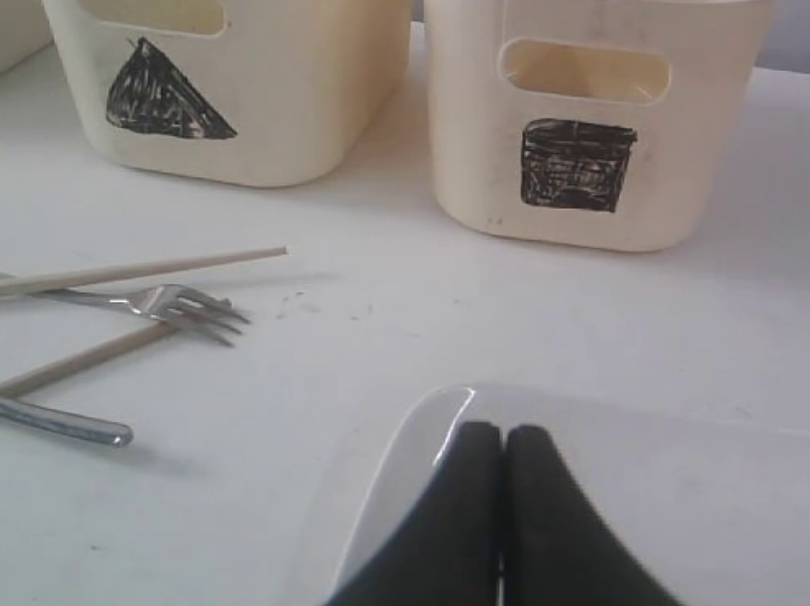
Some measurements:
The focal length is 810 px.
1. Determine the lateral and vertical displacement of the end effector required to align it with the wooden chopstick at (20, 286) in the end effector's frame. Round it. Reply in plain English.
It's 9 inches left and 3 inches down in the gripper's frame.
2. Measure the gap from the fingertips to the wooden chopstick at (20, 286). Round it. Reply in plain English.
Looks like 14 inches.
